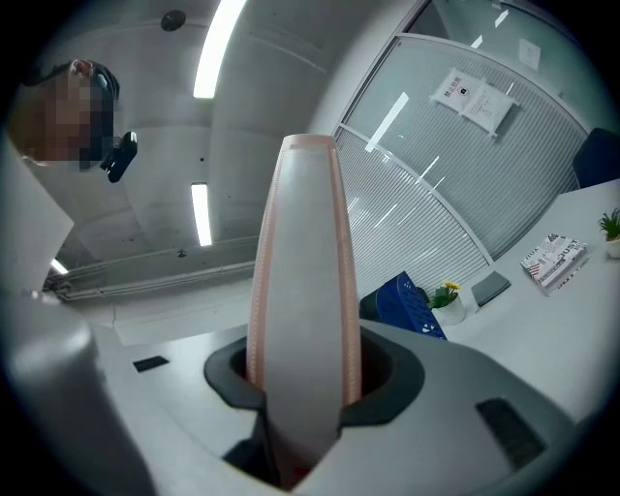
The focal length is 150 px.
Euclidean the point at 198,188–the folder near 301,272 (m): 2.02
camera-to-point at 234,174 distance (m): 2.22
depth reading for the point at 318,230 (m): 0.08
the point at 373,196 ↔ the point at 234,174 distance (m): 2.33
